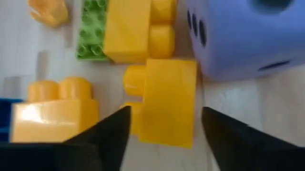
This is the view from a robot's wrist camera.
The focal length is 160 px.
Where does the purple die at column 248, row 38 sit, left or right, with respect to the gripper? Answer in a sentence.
Compared with the jaws, the purple die at column 248, row 38 is off to the right.
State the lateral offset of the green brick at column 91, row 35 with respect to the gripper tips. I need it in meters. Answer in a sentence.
To be in line with the green brick at column 91, row 35, the fingertips should slide 0.069 meters left.
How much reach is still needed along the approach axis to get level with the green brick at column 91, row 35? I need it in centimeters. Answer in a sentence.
Projected onto the approach axis, the distance from the fingertips to the green brick at column 91, row 35 comes to 5.7 centimeters.
